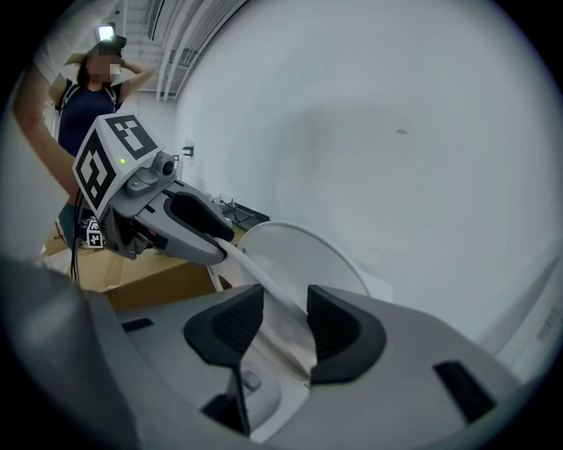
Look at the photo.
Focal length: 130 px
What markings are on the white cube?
Black and white square marker patterns

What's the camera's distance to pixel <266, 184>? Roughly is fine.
0.54m

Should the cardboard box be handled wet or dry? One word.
Dry

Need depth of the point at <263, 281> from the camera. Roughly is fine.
0.11m

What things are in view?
A person in a cap, grippers, a cube with black and white markers, a cardboard box, a rounded white object and a pale wall.

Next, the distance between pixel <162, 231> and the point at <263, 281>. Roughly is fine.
0.10m

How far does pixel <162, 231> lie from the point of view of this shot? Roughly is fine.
0.09m

